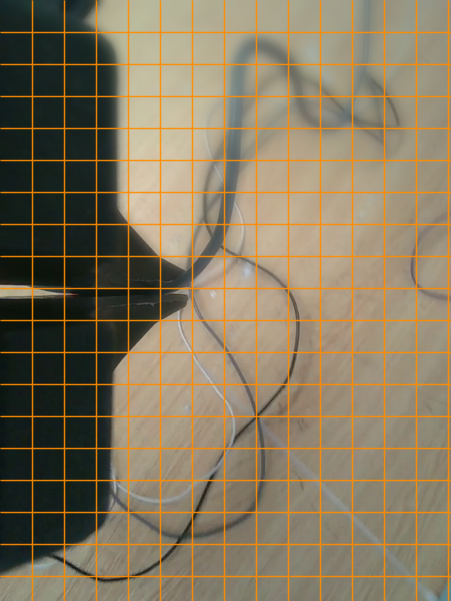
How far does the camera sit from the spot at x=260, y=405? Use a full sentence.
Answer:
From the look of it, the spot at x=260, y=405 is 28.9 centimeters from the camera.
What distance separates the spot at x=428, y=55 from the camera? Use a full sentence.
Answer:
The spot at x=428, y=55 has a depth from the camera of 31.6 centimeters.
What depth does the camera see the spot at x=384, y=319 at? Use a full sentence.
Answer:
Looking through the camera, the spot at x=384, y=319 is about 29.5 centimeters away.
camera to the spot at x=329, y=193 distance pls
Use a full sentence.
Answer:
Relative to the camera, the spot at x=329, y=193 sits at a depth of 30.5 centimeters.
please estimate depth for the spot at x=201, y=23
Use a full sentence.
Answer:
From the viewpoint of this photo, the spot at x=201, y=23 is 32.3 centimeters away.
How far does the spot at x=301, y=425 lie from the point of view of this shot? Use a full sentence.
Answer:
From where the picture was taken, the spot at x=301, y=425 is about 28.7 centimeters away.
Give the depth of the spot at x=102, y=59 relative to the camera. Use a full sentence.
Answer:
From where the picture was taken, the spot at x=102, y=59 is about 3.3 centimeters away.
